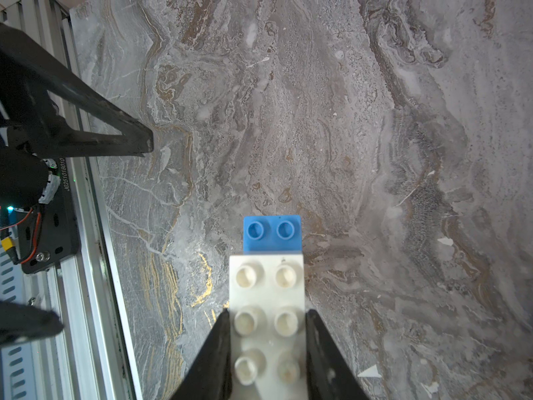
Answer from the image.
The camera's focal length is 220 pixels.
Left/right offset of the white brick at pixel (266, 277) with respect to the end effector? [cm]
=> left by 0.2 centimeters
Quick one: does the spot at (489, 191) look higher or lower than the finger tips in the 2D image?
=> higher
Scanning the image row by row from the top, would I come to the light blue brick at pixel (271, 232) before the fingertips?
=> yes
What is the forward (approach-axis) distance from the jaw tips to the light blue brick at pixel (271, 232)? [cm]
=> about 2.9 centimeters
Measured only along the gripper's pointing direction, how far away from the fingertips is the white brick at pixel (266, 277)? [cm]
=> about 0.7 centimeters
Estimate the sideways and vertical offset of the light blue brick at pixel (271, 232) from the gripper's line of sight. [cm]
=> right by 0.0 centimeters, up by 2.4 centimeters
